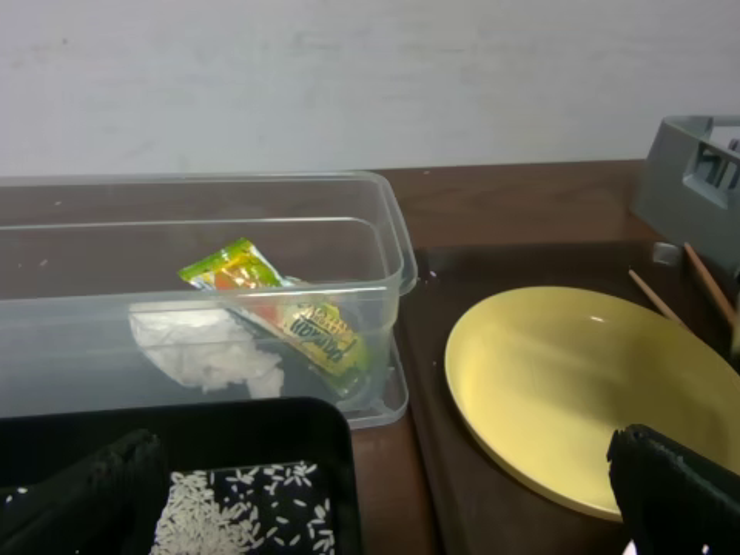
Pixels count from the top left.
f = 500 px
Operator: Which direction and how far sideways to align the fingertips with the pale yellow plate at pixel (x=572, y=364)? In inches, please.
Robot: Around 5.0 inches to the right.
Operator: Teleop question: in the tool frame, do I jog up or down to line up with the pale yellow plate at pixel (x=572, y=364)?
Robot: Shift down.
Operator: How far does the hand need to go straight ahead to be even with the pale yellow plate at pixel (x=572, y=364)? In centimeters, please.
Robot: Roughly 20.7 centimeters.
